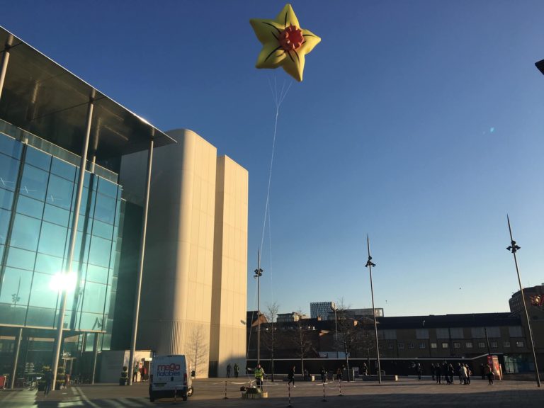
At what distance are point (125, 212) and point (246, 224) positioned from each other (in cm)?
2123

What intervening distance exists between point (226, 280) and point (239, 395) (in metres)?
30.8

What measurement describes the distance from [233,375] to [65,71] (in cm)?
4217

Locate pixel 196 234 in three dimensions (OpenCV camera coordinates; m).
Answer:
(-9.47, 3.78, 53.75)

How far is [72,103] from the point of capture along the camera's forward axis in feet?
131

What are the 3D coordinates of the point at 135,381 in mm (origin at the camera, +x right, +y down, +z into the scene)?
(-13508, 17578, 42438)

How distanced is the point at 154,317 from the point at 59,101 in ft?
82.2

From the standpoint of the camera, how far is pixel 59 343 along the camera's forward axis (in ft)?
108

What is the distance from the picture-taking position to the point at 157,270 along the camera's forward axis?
50.4 meters

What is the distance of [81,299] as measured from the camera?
129 ft

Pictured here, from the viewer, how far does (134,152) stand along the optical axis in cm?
5372

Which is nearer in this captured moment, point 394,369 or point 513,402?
point 513,402

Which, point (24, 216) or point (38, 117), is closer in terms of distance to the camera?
point (24, 216)

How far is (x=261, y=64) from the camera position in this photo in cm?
1808

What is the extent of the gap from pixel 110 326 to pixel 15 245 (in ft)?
47.6

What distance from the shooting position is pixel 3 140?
33781 millimetres

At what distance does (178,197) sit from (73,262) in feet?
54.4

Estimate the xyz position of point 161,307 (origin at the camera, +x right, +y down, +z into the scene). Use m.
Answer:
(-12.67, 11.86, 48.97)

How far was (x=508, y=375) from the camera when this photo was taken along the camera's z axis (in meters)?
53.4

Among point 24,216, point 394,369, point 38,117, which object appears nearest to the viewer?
point 24,216

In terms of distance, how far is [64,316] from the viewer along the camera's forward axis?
1416 inches

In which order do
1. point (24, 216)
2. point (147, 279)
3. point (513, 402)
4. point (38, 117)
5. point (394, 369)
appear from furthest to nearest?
point (394, 369), point (147, 279), point (38, 117), point (24, 216), point (513, 402)
